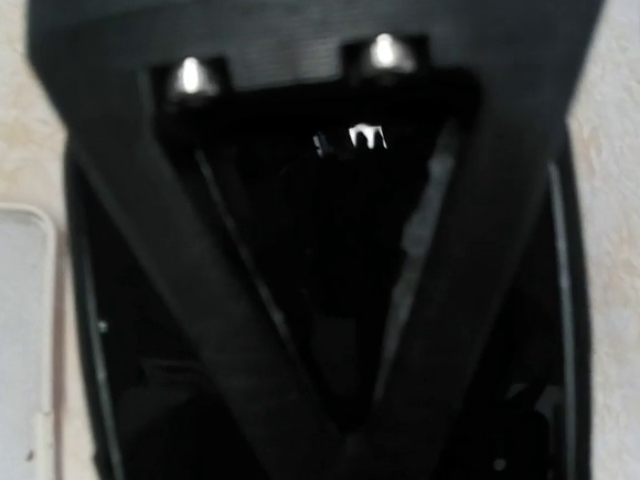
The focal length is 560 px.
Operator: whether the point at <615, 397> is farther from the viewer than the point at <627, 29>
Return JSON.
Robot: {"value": false}
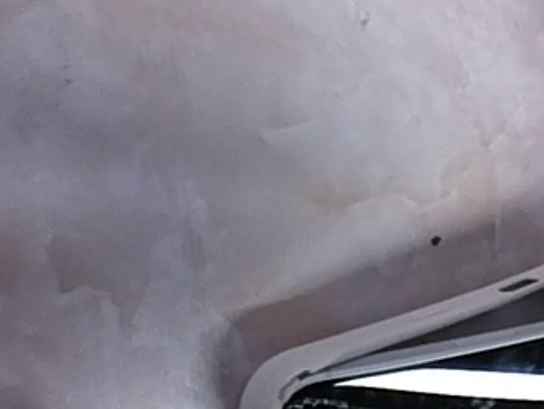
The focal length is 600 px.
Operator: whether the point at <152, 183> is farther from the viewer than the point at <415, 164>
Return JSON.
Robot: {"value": false}
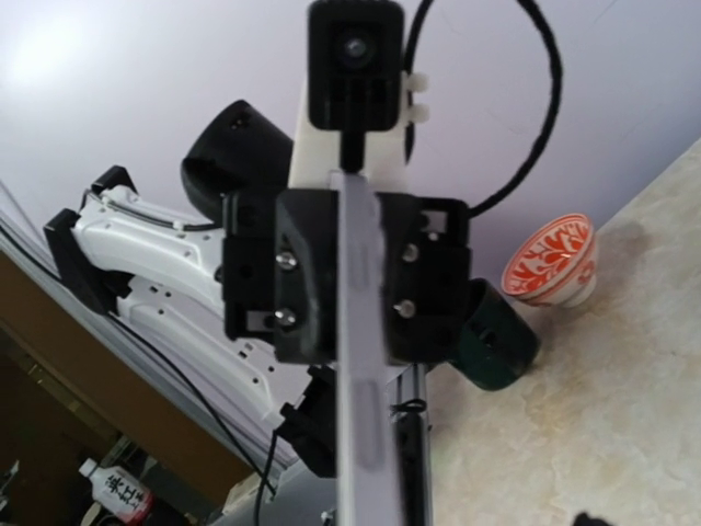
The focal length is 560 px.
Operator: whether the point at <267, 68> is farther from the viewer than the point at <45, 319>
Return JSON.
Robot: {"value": false}
